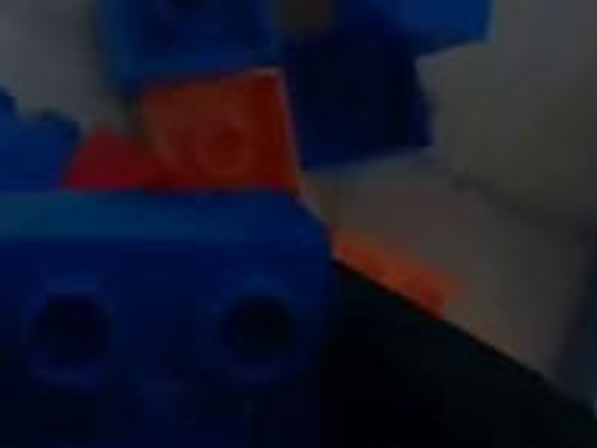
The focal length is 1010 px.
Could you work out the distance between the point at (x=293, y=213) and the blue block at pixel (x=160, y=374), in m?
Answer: 0.019 meters.
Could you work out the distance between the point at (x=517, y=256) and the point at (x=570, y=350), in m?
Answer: 0.027 meters.
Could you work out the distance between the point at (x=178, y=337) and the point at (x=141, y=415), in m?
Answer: 0.008 meters.
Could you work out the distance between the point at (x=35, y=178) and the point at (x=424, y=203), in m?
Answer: 0.108 meters.
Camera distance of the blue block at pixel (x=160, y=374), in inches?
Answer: 3.6 inches.
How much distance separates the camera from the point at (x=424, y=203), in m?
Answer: 0.276 meters.
